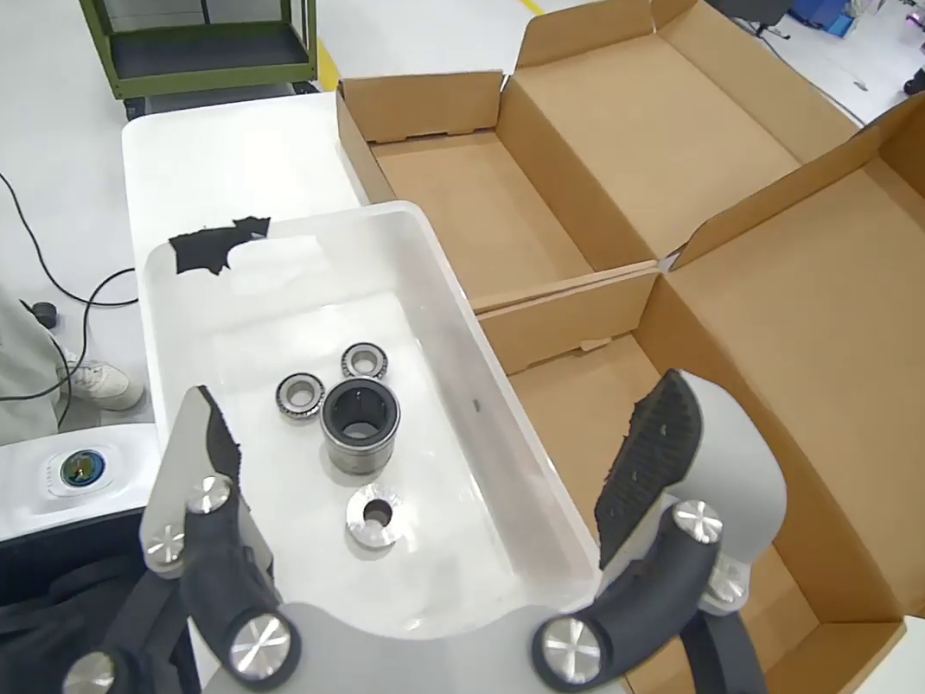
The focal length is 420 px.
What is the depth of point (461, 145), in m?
0.506
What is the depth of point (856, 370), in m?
0.288
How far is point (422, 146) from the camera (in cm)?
49.4
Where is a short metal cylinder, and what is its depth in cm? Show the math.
Location: (358, 409)
Endpoints: (322, 426), (398, 426)
Span in pixels = 398 − 322 = 76 px
Actual span ≈ 4.8 cm
Distance from the camera = focal length × actual span ÷ span in pixels = 420 × 4.8 ÷ 76 = 26.5 cm
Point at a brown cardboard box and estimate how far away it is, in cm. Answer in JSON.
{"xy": [842, 295], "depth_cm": 30.2}
